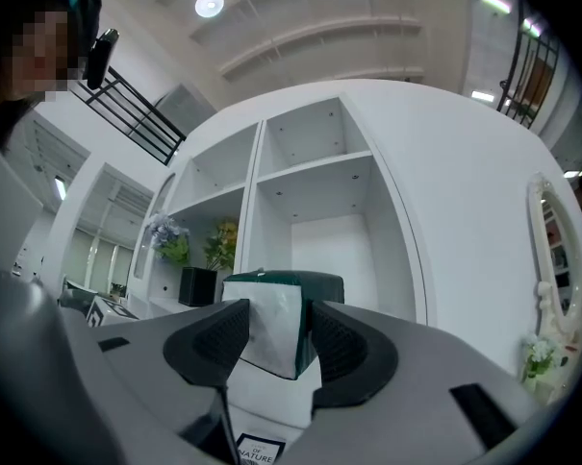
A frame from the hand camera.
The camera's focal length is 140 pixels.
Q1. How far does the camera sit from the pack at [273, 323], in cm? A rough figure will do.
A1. Approx. 9 centimeters

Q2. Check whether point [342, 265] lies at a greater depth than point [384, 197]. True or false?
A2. True

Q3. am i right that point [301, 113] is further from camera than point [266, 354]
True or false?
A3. True

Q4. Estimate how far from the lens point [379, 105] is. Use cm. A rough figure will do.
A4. Approx. 59 centimeters

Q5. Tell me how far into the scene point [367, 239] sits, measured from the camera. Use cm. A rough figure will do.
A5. Approx. 42 centimeters

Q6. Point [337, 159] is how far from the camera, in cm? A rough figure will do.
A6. Approx. 27 centimeters

